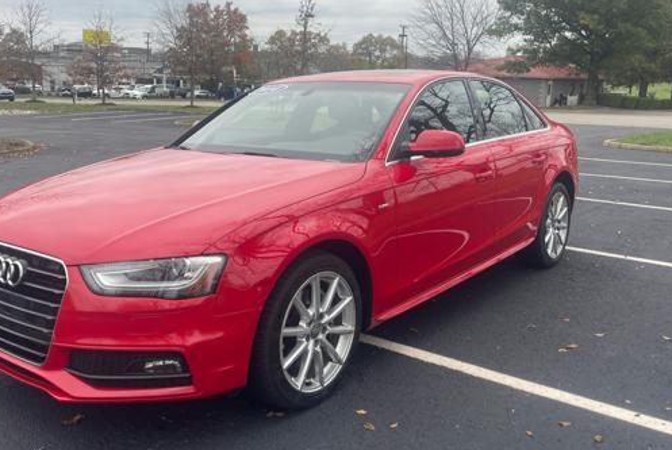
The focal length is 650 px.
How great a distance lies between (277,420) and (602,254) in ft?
13.8

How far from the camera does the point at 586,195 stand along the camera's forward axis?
951 cm

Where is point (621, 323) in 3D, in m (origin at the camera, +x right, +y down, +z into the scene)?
(1.95, 0.67, 4.49)

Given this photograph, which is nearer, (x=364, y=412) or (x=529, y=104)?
(x=364, y=412)

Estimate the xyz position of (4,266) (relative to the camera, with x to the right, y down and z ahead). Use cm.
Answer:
(-145, 18, 285)

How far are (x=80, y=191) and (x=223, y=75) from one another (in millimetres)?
40307

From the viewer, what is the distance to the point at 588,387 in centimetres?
356

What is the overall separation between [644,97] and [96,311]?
59.2 m

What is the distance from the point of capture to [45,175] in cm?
1093

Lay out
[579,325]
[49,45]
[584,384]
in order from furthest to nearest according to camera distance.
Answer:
[49,45], [579,325], [584,384]

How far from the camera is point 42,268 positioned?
8.94 feet

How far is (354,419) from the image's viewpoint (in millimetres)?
3187

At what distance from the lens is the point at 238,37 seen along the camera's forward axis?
48.5 meters

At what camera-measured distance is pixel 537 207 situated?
5.30 m

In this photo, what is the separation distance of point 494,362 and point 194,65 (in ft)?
128

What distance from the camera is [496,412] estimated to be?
328 cm

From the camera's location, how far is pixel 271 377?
3.00 meters

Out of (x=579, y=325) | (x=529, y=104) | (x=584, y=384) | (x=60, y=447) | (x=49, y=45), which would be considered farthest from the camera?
(x=49, y=45)

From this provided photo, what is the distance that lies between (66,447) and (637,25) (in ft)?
167

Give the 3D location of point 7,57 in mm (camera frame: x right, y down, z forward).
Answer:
(-26260, -13403, 51368)

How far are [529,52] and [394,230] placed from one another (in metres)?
48.7

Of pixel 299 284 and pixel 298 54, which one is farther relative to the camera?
pixel 298 54

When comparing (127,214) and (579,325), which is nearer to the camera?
(127,214)
